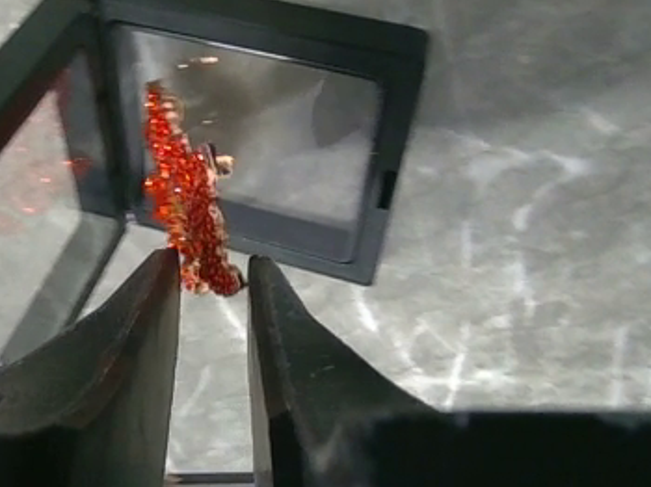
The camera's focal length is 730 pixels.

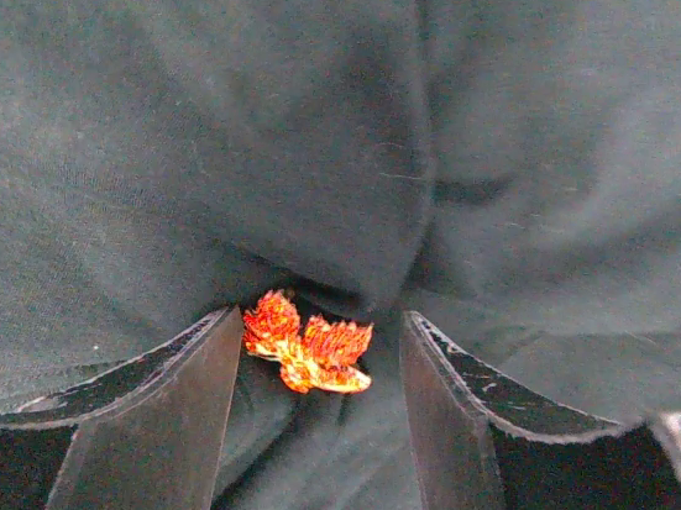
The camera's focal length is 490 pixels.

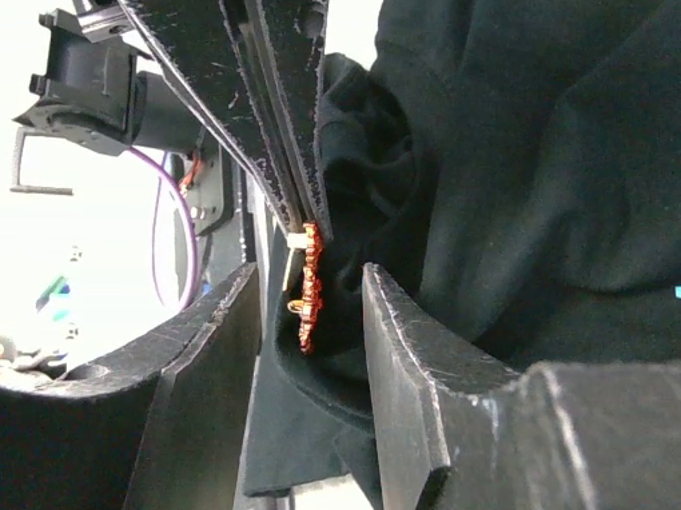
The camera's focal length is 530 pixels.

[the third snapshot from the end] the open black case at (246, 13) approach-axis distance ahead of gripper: 3 centimeters
